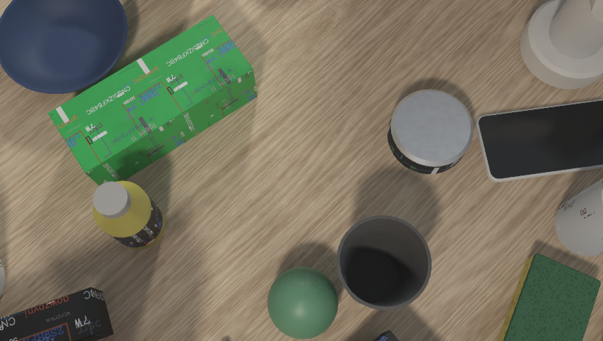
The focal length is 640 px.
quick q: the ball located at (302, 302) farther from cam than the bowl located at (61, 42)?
No.
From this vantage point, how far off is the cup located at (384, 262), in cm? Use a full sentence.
The distance between the lens and the cup located at (384, 262) is 63.8cm.
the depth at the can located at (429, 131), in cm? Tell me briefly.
The scene depth at the can located at (429, 131) is 64.7cm.
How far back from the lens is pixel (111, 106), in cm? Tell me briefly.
The distance from the camera to pixel (111, 106) is 61.8cm.
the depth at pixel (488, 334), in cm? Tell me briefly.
Measured from the camera, pixel (488, 334) is 62.1cm away.
